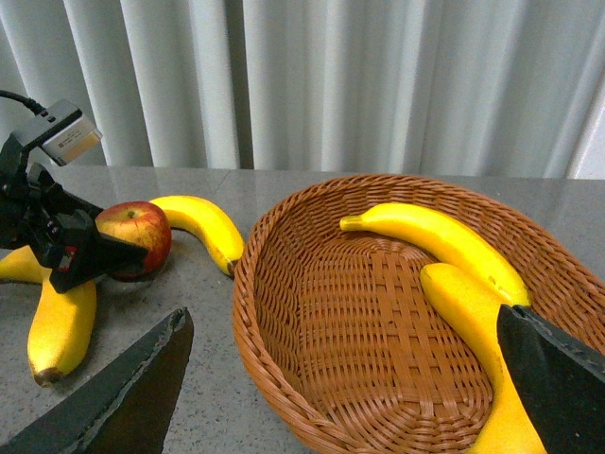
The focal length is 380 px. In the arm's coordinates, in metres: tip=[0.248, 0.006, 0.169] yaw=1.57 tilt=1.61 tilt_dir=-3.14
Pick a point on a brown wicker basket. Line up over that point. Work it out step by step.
Brown wicker basket: pixel (347, 352)
Going straight down, the gripper lands: below the picture
Error right in the picture: about 0.021 m
Error up in the picture: about 0.128 m
Picture right, in the arm's axes = (cos(yaw), sin(yaw)) = (cos(1.57), sin(1.57)) = (0.001, 1.000)
Picture up, in the arm's axes = (-sin(yaw), cos(yaw)) = (-1.000, 0.001)
Move = error right * picture right + error up * picture up = 0.021 * (0.001, 1.000) + 0.128 * (-1.000, 0.001) = (-0.128, 0.021) m
Target = tip + move = (0.248, 0.006) + (-0.128, 0.021) = (0.120, 0.027) m
Distance to move = sqrt((-0.128)^2 + 0.021^2) = 0.130 m
Lined up before the move (within 0.02 m)? 0.130 >= 0.02, so no
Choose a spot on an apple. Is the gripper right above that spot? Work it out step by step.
Apple: pixel (139, 222)
Going straight down, the gripper lands: below the picture
Error right in the picture: about -0.164 m
Error up in the picture: about 0.235 m
Picture right, in the arm's axes = (cos(yaw), sin(yaw)) = (cos(1.57), sin(1.57)) = (0.001, 1.000)
Picture up, in the arm's axes = (-sin(yaw), cos(yaw)) = (-1.000, 0.001)
Move = error right * picture right + error up * picture up = -0.164 * (0.001, 1.000) + 0.235 * (-1.000, 0.001) = (-0.235, -0.164) m
Target = tip + move = (0.248, 0.006) + (-0.235, -0.164) = (0.013, -0.158) m
Distance to move = sqrt((-0.235)^2 + (-0.164)^2) = 0.287 m
Lined up (within 0.02 m)? 0.287 >= 0.02, so no
